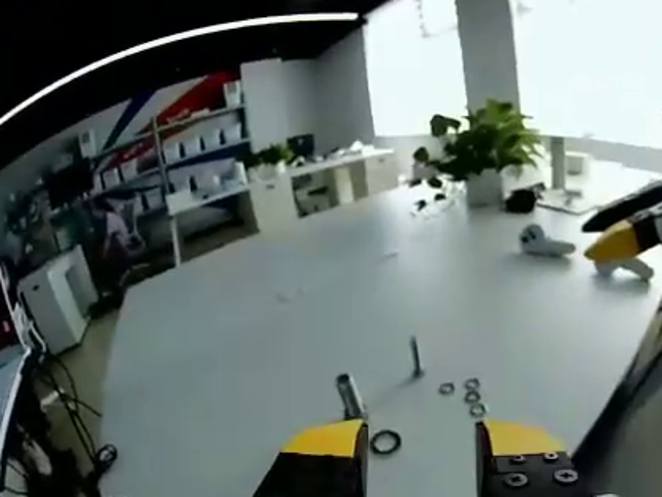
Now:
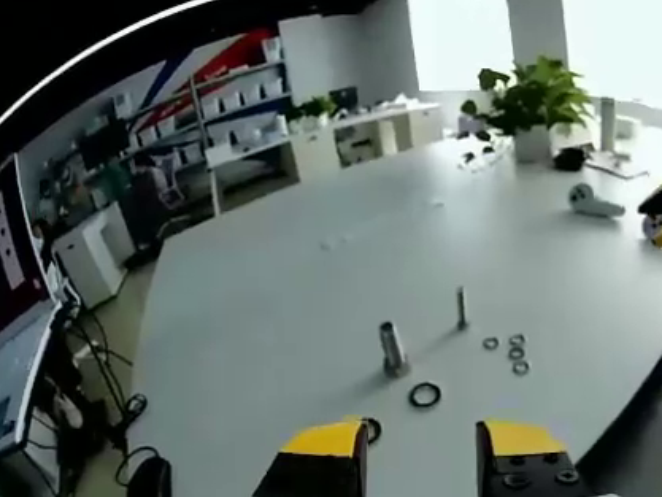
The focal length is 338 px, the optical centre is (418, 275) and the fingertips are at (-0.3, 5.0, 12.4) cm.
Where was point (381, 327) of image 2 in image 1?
[338, 380]
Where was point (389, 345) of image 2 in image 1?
[347, 396]
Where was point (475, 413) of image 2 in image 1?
[437, 456]
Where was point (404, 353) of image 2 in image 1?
[362, 403]
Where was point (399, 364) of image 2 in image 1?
[358, 414]
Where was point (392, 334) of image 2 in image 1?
[350, 385]
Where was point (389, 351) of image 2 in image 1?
[348, 403]
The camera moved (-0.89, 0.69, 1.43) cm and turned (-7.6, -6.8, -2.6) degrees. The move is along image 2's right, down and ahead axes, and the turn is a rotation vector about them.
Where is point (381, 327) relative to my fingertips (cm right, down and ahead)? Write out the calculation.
Same point in image 1: (338, 380)
Lens distortion: small
With the camera's turn undone = (338, 380) rotated by (7.6, 6.8, 2.6) degrees = (378, 328)
Disparity in x = 378 − 381 = -3 px, too small to triangulate
Depth by eye ≈ 34.6 cm
Right of the camera = (x − centre x) × depth / focal length = (381 − 418) × 34.6 / 338 = -3.8 cm
Down from the camera = (y − centre y) × depth / focal length = (327 − 275) × 34.6 / 338 = 5.3 cm
Offset = (right, down, depth) − fingertips = (-3.8, 5.3, 34.6) − (-0.3, 5.0, 12.4) = (-3.5, 0.3, 22.2) cm
Between the fingers? no
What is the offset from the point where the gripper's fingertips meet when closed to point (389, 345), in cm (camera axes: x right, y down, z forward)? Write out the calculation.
Same point in image 1: (347, 396)
Lens distortion: small
With the camera's turn undone = (347, 396) rotated by (7.6, 6.8, 2.6) degrees = (386, 344)
Disparity in x = 386 − 389 = -3 px, too small to triangulate
Depth by eye ≈ 34.3 cm
Right of the camera = (x − centre x) × depth / focal length = (389 − 418) × 34.3 / 338 = -2.9 cm
Down from the camera = (y − centre y) × depth / focal length = (345 − 275) × 34.3 / 338 = 7.1 cm
Offset = (right, down, depth) − fingertips = (-2.9, 7.1, 34.3) − (-0.3, 5.0, 12.4) = (-2.6, 2.1, 21.9) cm
Between the fingers? no
